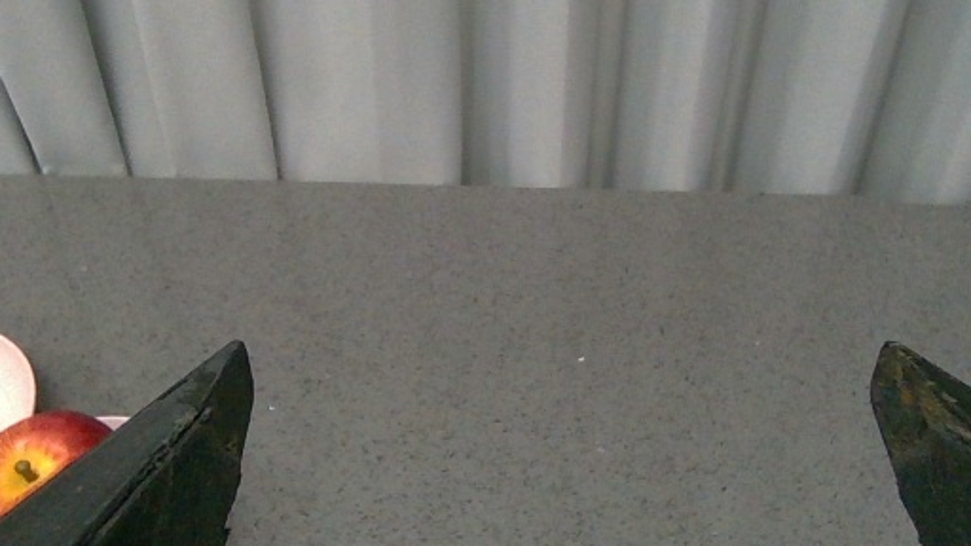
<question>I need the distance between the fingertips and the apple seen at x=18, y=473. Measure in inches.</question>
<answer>11.7</answer>
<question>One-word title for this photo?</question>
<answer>Countertop</answer>
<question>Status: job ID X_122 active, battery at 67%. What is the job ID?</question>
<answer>X_122</answer>
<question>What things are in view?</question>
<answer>Apple, pink items, dark gripper fingers, speckled grey surface, pale curtain</answer>
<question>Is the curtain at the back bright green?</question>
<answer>Grey</answer>
